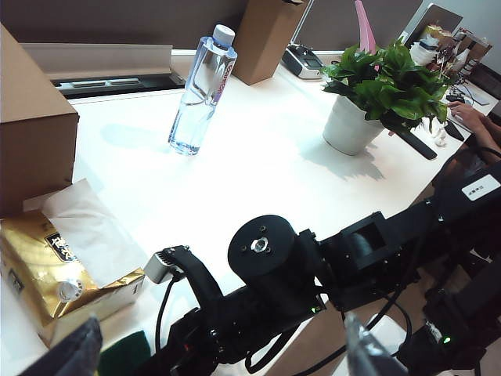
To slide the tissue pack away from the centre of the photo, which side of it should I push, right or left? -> Right
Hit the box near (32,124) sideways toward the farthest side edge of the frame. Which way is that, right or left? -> Right
